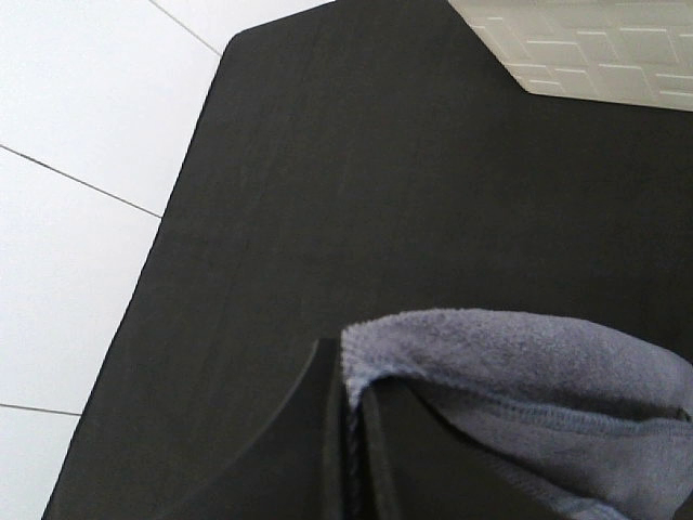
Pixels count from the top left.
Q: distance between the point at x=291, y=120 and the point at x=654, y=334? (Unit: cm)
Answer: 64.1
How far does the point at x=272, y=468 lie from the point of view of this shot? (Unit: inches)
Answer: 2.7
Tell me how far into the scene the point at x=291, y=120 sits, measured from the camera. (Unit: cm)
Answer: 91.8
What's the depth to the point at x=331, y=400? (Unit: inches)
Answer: 3.5
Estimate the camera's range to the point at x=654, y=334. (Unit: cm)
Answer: 47.1
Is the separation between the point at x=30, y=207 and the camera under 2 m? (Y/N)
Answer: Y.
